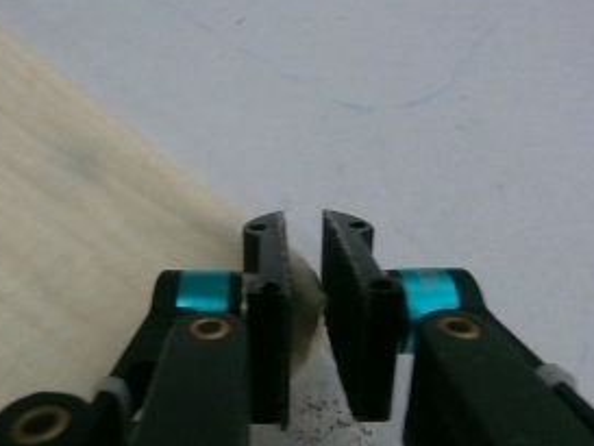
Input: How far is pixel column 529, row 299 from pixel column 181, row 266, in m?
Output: Around 0.093 m.
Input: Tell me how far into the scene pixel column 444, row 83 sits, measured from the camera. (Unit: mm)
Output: I'd estimate 178 mm.
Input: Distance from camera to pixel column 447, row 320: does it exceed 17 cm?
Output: no
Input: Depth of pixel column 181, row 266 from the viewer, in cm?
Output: Depth: 10.5 cm.
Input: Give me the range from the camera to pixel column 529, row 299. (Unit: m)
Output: 0.132 m from the camera.
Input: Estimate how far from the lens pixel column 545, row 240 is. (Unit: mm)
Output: I'd estimate 145 mm.
